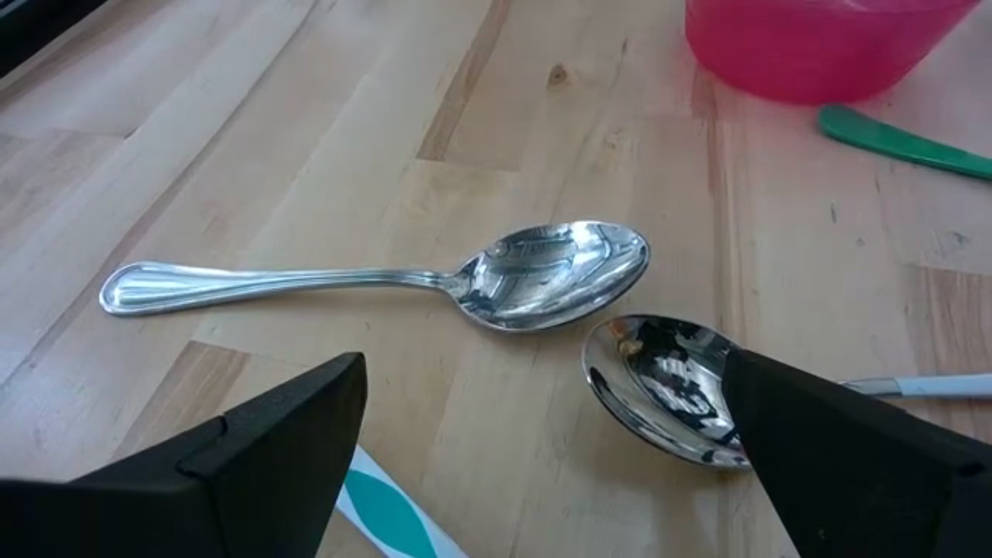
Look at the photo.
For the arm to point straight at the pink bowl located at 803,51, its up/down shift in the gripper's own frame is 7 centimetres up.
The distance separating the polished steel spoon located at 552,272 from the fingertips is 5 centimetres.
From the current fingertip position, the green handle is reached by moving 13 centimetres right, 5 centimetres up and 12 centimetres forward.
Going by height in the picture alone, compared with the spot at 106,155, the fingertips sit lower.
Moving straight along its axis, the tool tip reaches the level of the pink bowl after 12 centimetres.
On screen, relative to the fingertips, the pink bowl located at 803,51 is higher.
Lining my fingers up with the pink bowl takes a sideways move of 11 centimetres right.
